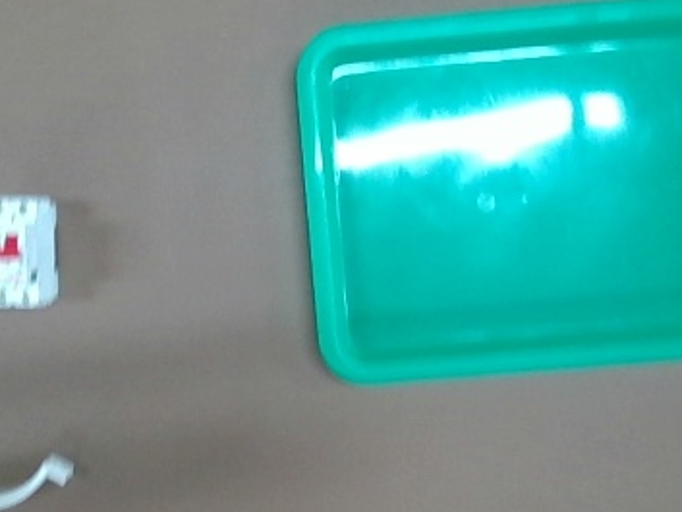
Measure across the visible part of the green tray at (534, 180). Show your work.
Actual size ≈ 26.5 cm
Opposite edges: (524, 9), (554, 367)
Size in the image = sqrt((554 - 524)^2 + (367 - 9)^2) = 359 px
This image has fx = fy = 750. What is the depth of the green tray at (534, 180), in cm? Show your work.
Depth = focal length * actual size / size in the image = 750 * 26.5 / 359 = 55.4 cm
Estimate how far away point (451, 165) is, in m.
0.575
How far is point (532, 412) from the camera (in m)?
0.599
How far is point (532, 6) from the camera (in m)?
0.558
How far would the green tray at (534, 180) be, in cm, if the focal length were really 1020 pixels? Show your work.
Depth = focal length * actual size / size in the image = 1020 * 26.5 / 359 = 75.3 cm
